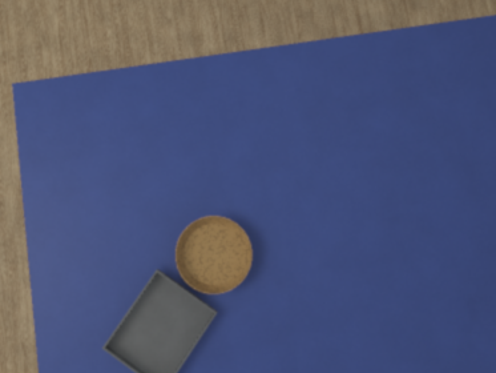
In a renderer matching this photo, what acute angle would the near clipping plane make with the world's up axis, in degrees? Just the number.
83
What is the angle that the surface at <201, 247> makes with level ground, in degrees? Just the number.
0
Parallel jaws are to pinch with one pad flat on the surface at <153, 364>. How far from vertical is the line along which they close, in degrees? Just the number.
0
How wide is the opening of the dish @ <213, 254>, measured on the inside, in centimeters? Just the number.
12.1
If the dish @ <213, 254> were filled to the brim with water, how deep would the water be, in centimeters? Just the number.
2.6
